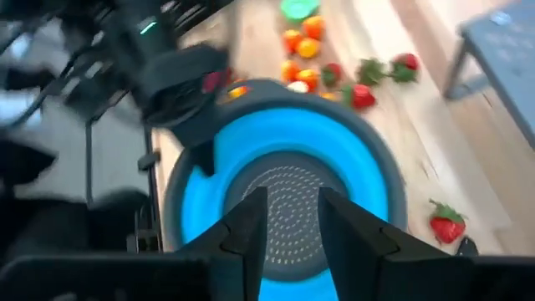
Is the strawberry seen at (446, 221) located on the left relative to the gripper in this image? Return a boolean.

false

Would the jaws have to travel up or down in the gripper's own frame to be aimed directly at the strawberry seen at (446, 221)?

down

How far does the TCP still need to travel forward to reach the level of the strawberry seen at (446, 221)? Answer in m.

around 0.149 m

